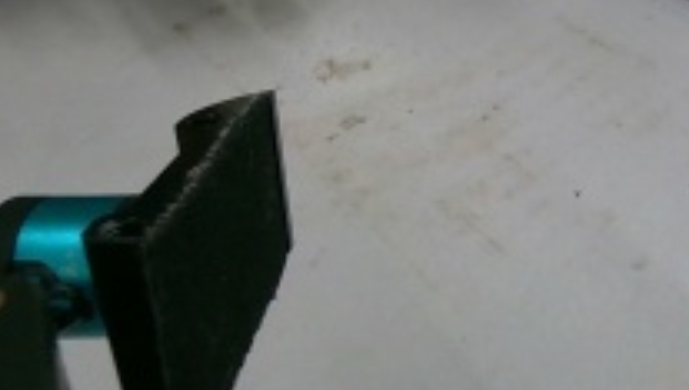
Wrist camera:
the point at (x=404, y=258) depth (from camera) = 214 millimeters
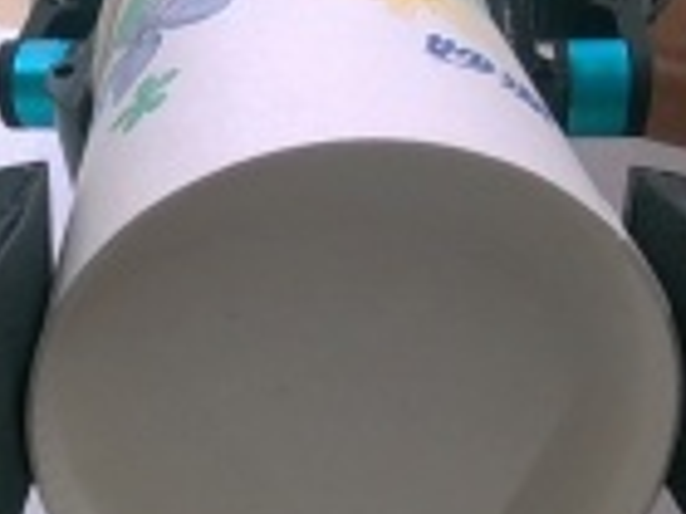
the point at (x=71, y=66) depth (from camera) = 176 millimeters
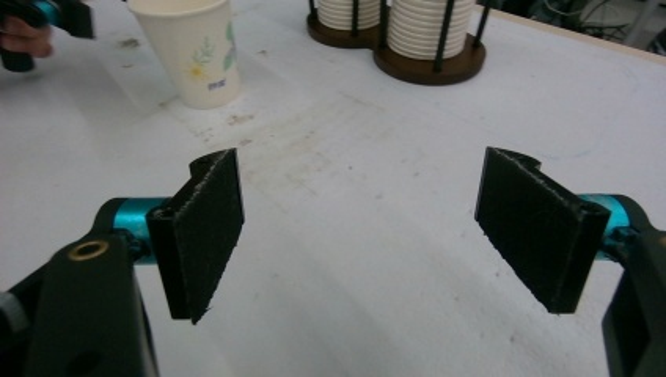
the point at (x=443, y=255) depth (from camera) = 187 millimeters
